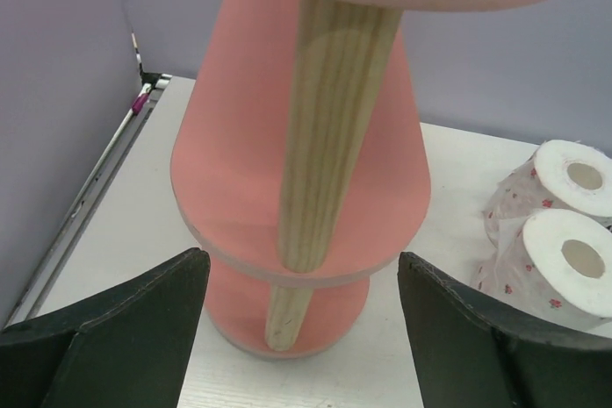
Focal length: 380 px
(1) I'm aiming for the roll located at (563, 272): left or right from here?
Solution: right
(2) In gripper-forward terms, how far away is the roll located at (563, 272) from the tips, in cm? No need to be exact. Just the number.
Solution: 9
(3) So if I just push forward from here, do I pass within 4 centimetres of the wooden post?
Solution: no
